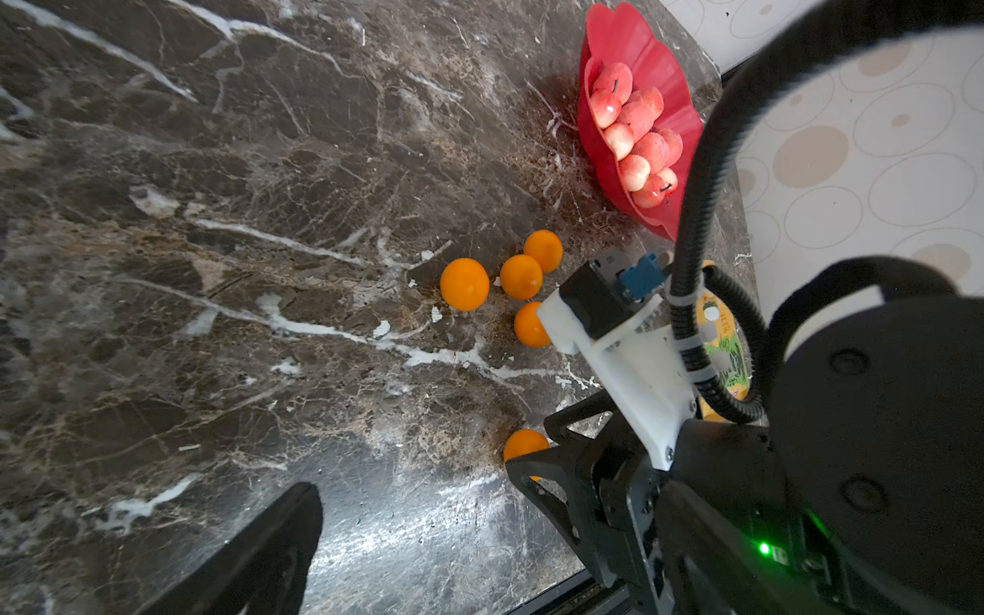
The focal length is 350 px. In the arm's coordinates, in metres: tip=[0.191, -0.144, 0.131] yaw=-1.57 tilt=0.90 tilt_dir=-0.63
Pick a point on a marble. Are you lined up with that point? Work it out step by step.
Marble: at (258, 161)
Where the gripper would land, going straight down: (355, 444)
Gap right in the picture ≈ -0.063 m
Gap up in the picture ≈ 0.142 m
Picture right, in the arm's axes = (cos(yaw), sin(yaw)) = (cos(-1.57), sin(-1.57)) = (0.001, -1.000)
Picture up, in the arm's axes = (-sin(yaw), cos(yaw)) = (1.000, 0.001)
Move = gap right × picture right + gap up × picture up = -0.063 × (0.001, -1.000) + 0.142 × (1.000, 0.001) = (0.142, 0.063) m
Goal = tip + move = (0.191, -0.144) + (0.142, 0.063) = (0.333, -0.081) m
Distance to move = √(0.142² + 0.063²) = 0.155 m
Lined up (within 0.02 m)? 0.155 ≥ 0.02, so no
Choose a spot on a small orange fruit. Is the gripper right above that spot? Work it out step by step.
Small orange fruit: at (463, 278)
Where the gripper would land, going straight down: (355, 444)
Gap right in the picture ≈ 0.052 m
Gap up in the picture ≈ 0.093 m
Picture right, in the arm's axes = (cos(yaw), sin(yaw)) = (cos(-1.57), sin(-1.57)) = (0.001, -1.000)
Picture up, in the arm's axes = (-sin(yaw), cos(yaw)) = (1.000, 0.001)
Move = gap right × picture right + gap up × picture up = 0.052 × (0.001, -1.000) + 0.093 × (1.000, 0.001) = (0.093, -0.052) m
Goal = tip + move = (0.191, -0.144) + (0.093, -0.052) = (0.284, -0.196) m
Distance to move = √(0.093² + (-0.052)²) = 0.107 m
Lined up (within 0.02 m)? 0.107 ≥ 0.02, so no
